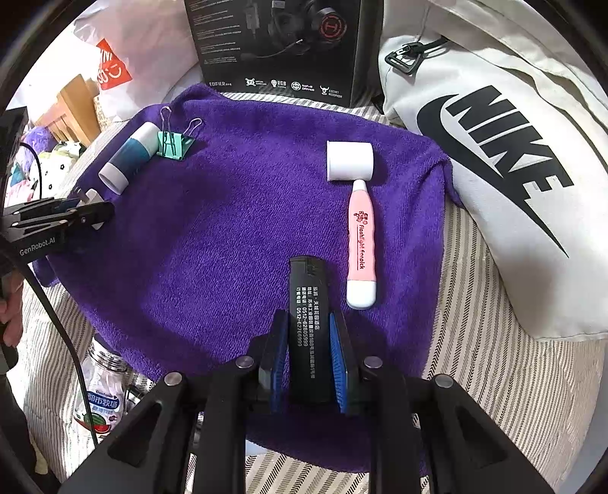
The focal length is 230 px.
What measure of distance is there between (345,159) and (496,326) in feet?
0.53

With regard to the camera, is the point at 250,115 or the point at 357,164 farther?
the point at 250,115

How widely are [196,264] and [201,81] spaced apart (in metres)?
0.29

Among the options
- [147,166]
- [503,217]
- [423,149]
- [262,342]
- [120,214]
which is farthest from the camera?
[147,166]

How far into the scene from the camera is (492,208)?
0.12 m

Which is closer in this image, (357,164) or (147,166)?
(357,164)

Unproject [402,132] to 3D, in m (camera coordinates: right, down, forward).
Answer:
(0.069, -0.093, 0.145)

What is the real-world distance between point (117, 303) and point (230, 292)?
0.316 ft

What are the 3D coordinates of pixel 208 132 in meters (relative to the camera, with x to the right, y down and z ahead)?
(-0.101, -0.127, 0.195)

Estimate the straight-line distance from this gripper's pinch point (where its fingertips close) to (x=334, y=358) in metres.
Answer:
0.04

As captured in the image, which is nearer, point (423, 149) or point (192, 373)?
point (192, 373)

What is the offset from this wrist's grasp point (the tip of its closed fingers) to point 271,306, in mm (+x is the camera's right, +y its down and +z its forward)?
(-22, -9, 2)

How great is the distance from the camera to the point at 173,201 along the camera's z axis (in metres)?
0.17

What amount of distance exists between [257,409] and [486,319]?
157 mm

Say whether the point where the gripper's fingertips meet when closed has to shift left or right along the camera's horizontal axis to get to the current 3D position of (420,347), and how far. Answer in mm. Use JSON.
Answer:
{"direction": "right", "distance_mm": 49}

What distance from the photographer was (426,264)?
4.29 inches

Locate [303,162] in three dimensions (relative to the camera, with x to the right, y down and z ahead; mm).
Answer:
(-4, -77, 175)

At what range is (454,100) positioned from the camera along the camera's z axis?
11.0 centimetres

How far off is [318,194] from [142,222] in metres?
0.15

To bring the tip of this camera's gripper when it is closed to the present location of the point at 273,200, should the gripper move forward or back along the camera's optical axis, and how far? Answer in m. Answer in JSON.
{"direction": "forward", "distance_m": 0.032}

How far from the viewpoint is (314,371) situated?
0.10 meters

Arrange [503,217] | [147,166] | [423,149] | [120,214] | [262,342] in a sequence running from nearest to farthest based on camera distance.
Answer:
[262,342] → [503,217] → [423,149] → [120,214] → [147,166]

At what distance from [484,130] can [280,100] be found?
22.0 centimetres

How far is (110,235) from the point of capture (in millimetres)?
155

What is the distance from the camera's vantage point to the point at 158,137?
0.586 ft

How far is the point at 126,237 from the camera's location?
0.502 feet

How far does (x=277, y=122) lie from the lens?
17.2 centimetres
